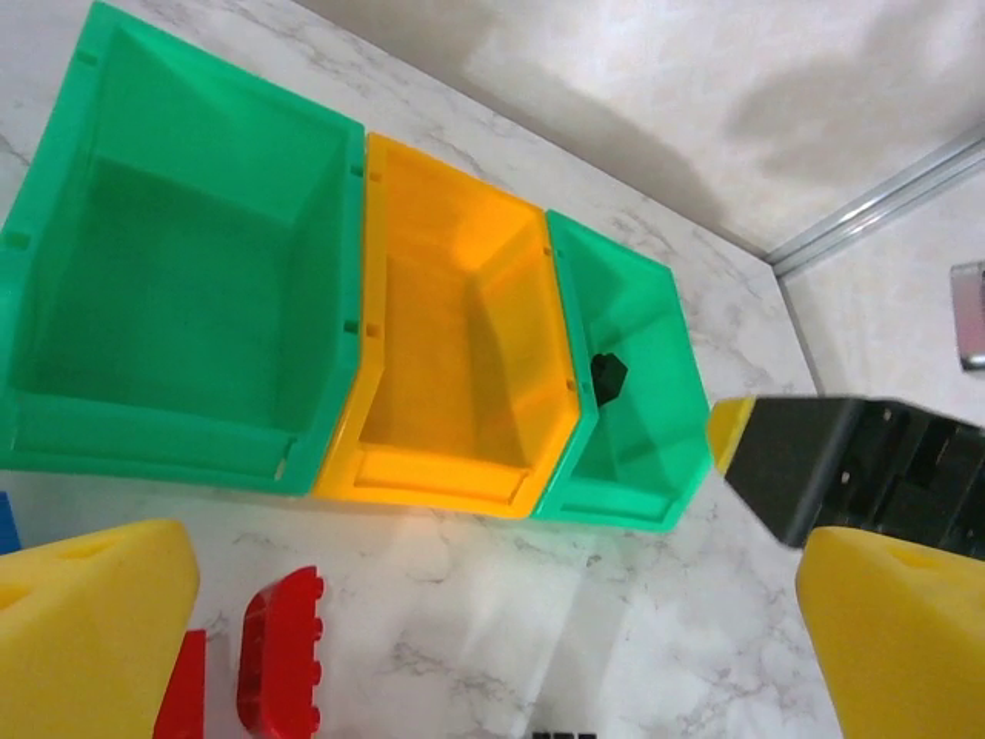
In order to align with the orange-yellow bin at (x=459, y=414), should the arm translate left or right? left
If I wanted my jaws lined up with the green bin at (x=182, y=231), how far would I slide sideways? Round it. Write numbers in words. left: sixteen centimetres
What is the remaining forward travel for the fingers to reach the green bin at (x=182, y=231)? Round it. Write numbers in words. twenty-three centimetres
How far in front of the tool tip does the orange-yellow bin at (x=459, y=414) sit along the approach axis, ignoring sideways offset? Round it. Write numbers in words. twenty-three centimetres
